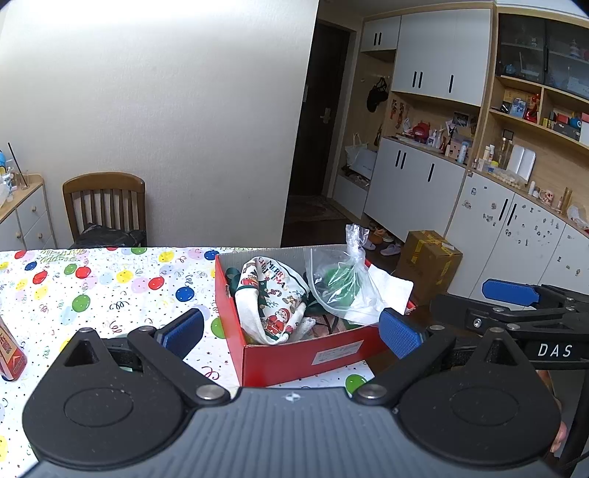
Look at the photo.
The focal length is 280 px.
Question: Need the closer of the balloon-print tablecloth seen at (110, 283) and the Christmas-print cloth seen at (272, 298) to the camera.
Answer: the Christmas-print cloth

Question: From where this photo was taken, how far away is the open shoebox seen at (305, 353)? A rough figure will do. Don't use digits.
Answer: thirty-two centimetres

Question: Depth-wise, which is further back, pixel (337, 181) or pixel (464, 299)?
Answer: pixel (337, 181)

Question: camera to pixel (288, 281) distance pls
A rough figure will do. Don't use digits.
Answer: forty-one centimetres

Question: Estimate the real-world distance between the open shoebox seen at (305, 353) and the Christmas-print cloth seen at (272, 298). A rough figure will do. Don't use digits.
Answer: nine centimetres

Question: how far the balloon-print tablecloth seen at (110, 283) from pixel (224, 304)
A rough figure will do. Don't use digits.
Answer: twenty-seven centimetres

